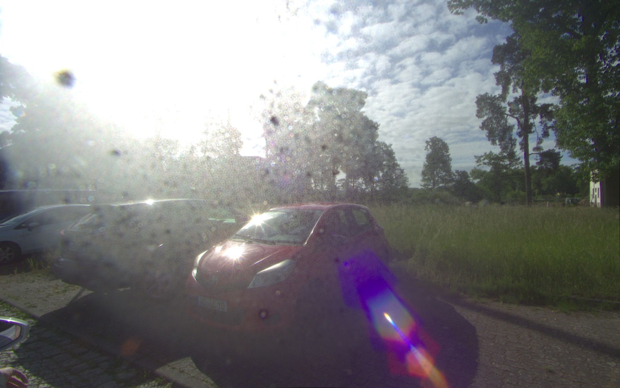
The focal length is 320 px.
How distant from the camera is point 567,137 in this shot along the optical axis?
2234cm

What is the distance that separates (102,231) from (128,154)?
69.0 metres

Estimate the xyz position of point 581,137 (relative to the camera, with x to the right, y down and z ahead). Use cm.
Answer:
(1887, -414, 2208)

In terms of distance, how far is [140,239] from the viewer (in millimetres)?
4697

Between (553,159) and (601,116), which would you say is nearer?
(601,116)

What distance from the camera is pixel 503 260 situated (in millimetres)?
5731

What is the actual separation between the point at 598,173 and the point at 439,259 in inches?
886

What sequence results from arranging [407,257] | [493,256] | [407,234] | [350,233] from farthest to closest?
[407,234], [407,257], [493,256], [350,233]

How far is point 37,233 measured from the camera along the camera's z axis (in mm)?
8747

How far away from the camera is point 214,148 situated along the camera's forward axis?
227 ft

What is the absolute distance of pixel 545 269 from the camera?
219 inches

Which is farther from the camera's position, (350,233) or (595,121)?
(595,121)

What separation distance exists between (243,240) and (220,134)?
70.1 m

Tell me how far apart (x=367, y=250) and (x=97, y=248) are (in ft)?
13.0

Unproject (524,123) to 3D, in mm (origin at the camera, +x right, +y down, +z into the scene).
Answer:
(26338, -8994, 39065)

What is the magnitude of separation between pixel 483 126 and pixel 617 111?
20906 mm

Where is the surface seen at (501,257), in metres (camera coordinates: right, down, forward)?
(3.48, 1.00, 5.79)

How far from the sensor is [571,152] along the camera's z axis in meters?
23.4

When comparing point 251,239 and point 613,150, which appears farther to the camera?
point 613,150

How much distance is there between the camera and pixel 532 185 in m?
36.1

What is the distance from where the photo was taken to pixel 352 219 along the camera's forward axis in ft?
16.3

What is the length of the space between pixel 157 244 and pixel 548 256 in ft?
21.7

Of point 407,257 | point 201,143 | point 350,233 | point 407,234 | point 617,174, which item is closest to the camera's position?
point 350,233
